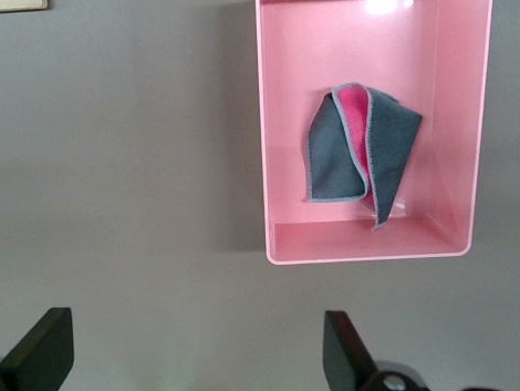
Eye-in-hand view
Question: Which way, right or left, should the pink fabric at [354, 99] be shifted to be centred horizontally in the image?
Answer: left

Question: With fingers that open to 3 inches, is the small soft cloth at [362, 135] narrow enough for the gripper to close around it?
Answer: no

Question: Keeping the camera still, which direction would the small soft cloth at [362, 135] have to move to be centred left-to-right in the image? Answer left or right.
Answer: left

